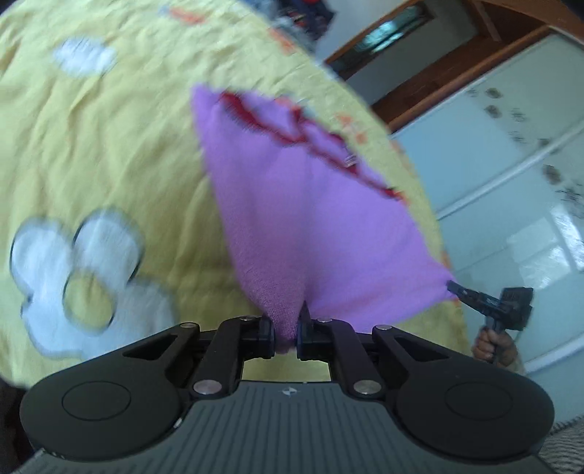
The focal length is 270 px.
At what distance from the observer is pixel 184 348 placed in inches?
3.01

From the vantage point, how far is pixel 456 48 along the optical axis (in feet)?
6.644

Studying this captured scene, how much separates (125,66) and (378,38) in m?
4.491

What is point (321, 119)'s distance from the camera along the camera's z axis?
1.531ft

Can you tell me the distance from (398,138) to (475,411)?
1.863m

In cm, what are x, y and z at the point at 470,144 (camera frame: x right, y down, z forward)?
(95.8, -53.2, 113.8)

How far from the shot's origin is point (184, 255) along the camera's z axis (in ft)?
0.546

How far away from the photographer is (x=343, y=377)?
6.4 cm

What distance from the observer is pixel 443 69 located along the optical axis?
203.4cm

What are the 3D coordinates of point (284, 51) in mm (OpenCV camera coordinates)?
(-12, -491, 566)

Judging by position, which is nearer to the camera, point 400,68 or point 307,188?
point 307,188

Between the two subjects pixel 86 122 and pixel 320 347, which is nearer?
pixel 320 347

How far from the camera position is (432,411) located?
1.89 inches

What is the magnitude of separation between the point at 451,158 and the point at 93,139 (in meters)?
1.514

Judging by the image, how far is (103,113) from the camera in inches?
6.05

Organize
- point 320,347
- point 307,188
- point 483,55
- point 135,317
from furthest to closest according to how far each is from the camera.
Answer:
1. point 483,55
2. point 307,188
3. point 135,317
4. point 320,347

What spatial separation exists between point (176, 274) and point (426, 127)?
5.757 feet

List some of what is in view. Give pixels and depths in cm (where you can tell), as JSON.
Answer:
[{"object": "yellow bedspread", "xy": [110, 146], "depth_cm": 15.1}, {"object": "purple garment", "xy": [292, 204]}]
